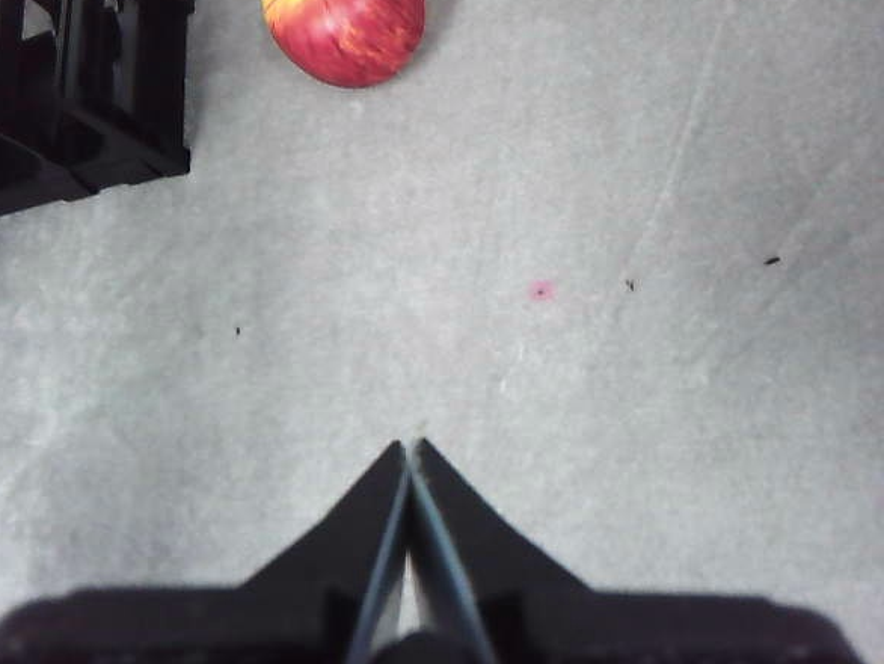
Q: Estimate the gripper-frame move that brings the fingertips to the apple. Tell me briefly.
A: I'd say 2.7 cm to the left, 8.8 cm up and 21.0 cm forward.
